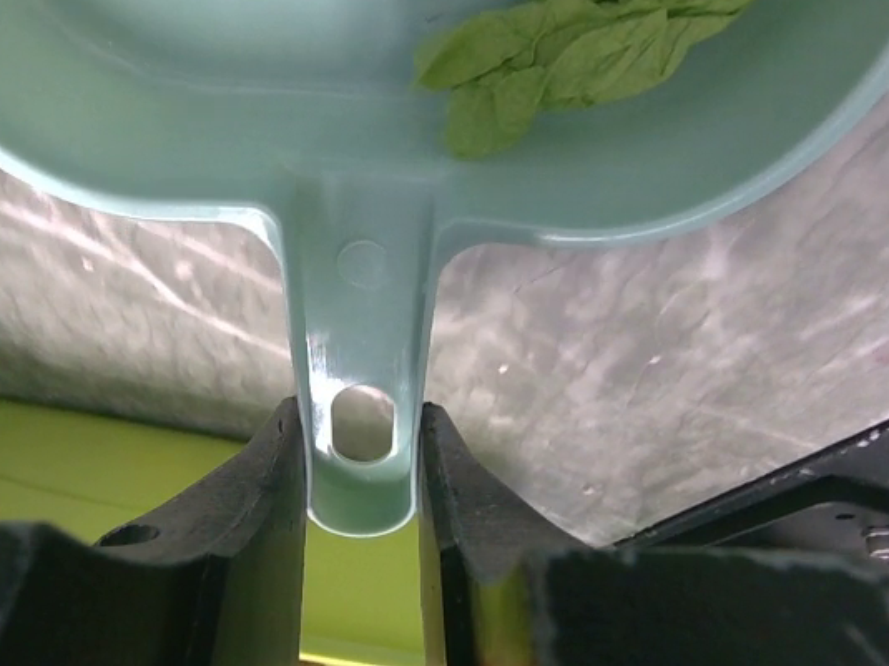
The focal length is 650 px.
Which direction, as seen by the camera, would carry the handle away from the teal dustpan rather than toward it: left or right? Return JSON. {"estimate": "right"}
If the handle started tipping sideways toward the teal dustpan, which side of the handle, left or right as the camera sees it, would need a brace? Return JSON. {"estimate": "left"}
